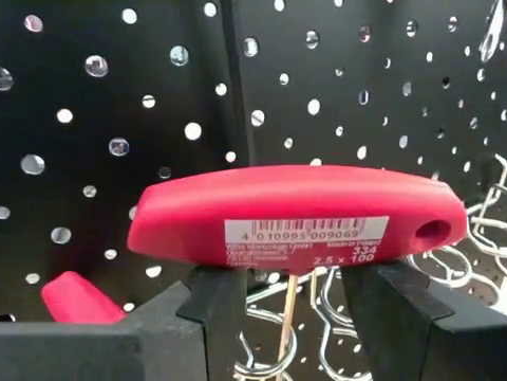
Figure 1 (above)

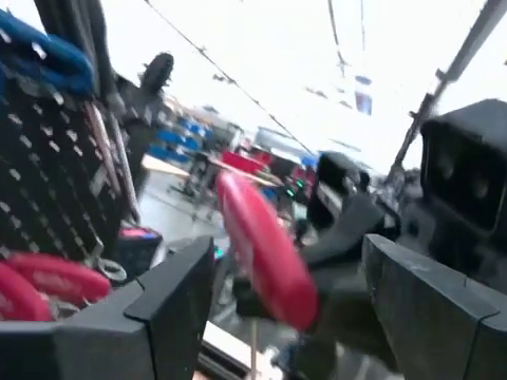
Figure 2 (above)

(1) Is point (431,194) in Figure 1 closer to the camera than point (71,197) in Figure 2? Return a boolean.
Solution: True
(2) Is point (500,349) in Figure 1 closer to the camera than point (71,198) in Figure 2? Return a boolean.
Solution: True
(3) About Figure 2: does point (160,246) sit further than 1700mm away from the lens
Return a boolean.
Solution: True
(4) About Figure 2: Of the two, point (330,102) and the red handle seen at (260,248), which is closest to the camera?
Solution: The red handle seen at (260,248).
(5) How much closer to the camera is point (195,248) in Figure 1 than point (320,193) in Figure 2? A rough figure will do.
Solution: 149mm.
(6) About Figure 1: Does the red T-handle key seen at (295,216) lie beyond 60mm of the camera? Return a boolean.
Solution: True
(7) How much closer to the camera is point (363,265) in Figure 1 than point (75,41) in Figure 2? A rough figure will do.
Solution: 149mm.
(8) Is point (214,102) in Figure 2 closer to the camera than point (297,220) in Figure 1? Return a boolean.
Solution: False
